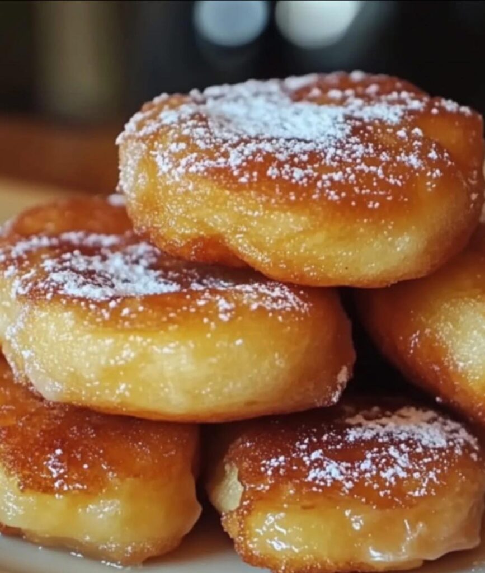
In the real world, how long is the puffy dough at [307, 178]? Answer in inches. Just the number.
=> 2.9
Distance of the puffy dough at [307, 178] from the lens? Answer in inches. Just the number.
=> 11.7
